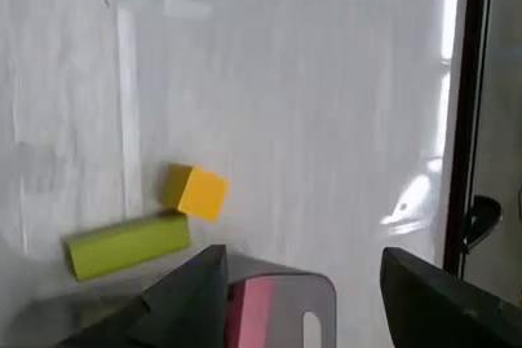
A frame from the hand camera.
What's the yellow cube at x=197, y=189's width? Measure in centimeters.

Around 3.2 centimeters across.

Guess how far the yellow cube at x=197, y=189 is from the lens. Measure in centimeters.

About 27.3 centimeters from the camera.

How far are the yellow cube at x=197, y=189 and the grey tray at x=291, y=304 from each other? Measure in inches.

About 6.0 inches apart.

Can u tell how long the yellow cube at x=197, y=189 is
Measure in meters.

0.045 meters or so.

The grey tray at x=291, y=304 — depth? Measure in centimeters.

It's about 36.8 centimeters away.

